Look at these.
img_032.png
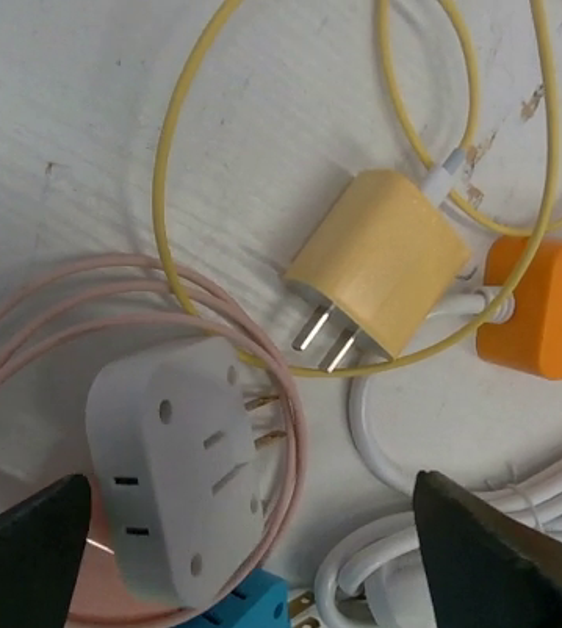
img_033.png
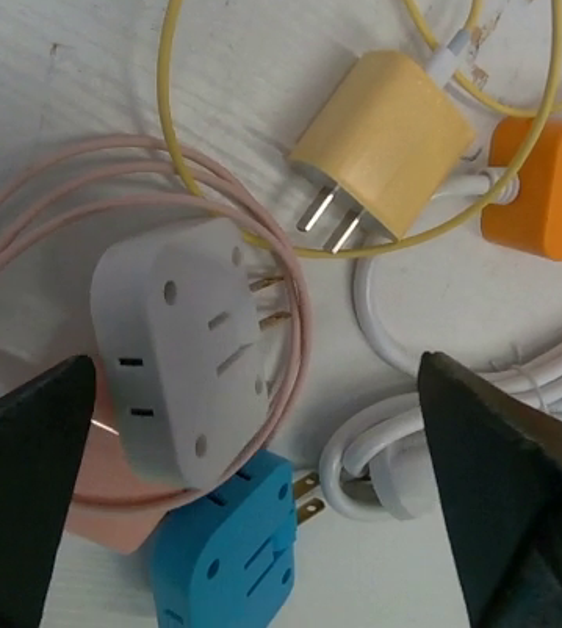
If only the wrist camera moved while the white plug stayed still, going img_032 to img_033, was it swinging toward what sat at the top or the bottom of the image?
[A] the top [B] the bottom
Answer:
B
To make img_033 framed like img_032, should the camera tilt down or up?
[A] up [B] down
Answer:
A
